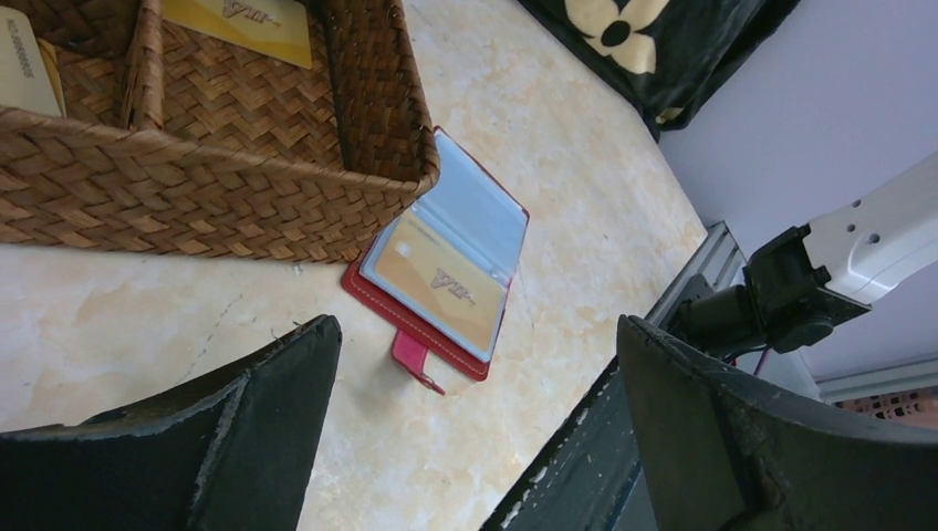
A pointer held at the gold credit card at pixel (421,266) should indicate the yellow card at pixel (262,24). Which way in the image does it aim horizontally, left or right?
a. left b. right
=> a
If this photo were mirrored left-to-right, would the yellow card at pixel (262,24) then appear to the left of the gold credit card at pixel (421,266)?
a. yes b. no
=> b
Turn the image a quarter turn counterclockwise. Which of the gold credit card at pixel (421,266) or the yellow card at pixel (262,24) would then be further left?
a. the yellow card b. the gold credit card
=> a
